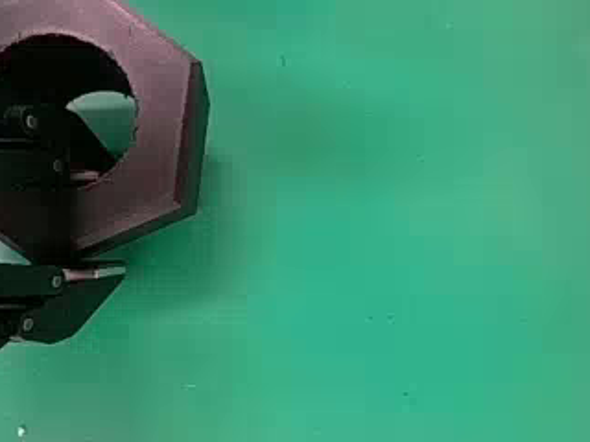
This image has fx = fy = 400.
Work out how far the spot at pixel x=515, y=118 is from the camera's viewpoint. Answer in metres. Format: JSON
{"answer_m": 0.297}
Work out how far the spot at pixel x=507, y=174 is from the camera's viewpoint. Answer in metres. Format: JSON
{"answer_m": 0.276}
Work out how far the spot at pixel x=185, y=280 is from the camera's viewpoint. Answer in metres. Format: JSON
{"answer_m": 0.177}
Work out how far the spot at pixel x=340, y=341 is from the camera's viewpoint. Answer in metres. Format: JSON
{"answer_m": 0.194}
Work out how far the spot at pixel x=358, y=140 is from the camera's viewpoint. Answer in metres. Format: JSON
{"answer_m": 0.236}
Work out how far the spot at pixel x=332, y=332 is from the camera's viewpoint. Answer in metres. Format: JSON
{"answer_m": 0.194}
